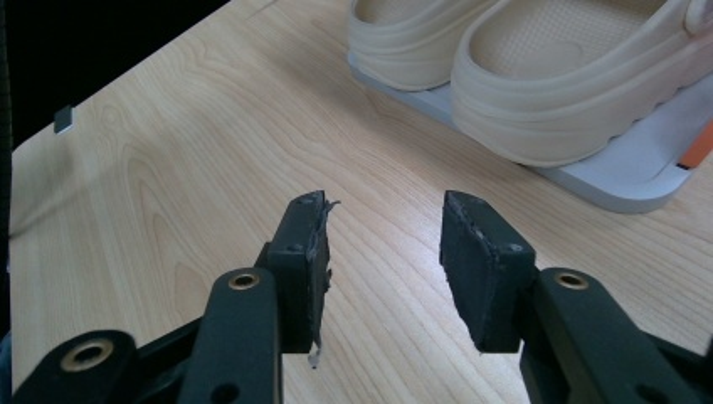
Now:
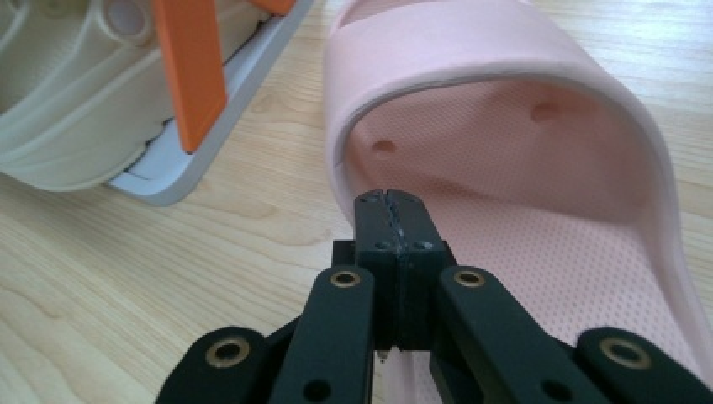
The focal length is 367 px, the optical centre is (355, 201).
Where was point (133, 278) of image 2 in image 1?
hidden
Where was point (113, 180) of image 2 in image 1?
[565, 167]
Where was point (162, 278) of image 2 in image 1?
[633, 296]
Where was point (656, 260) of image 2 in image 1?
out of view
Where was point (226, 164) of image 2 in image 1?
[710, 191]
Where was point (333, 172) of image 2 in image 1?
out of view
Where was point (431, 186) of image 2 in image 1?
out of view
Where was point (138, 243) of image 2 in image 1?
[584, 243]
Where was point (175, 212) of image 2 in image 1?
[636, 225]
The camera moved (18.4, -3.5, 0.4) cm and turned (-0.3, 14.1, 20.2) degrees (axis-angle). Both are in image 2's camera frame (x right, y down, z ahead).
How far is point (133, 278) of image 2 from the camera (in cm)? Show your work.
Same point in image 1: hidden, so can't triangulate
Depth ≈ 18.7 cm
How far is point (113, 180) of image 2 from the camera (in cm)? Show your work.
Same point in image 1: (565, 167)
Lens distortion: small
With the camera's turn undone = (565, 167) rotated by (0.3, -14.1, -20.2) degrees = (438, 119)
Parallax in x = 438 − 113 = 325 px
Pixels from centre = 438 − 355 = 83 px
Depth = (focal length × move right − pixels from centre × move ahead) / parallax = (367 × 18.4 − 83 × 0.4) / 325 = (6752.8 − 33.2) / 325 = 6719.6 / 325 = 20.7 cm
